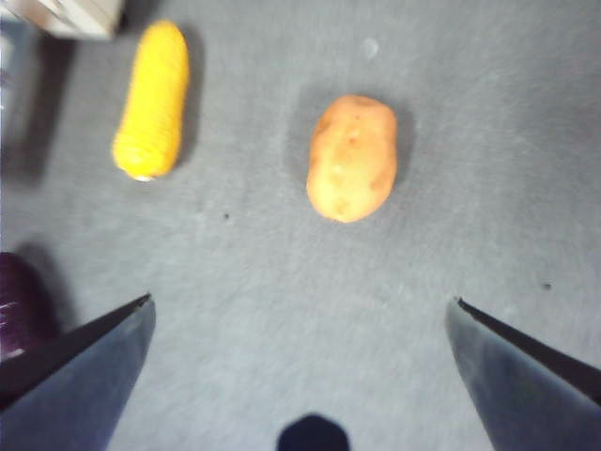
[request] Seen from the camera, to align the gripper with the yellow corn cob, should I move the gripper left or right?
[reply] left
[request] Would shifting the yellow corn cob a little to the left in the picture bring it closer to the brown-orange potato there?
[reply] no
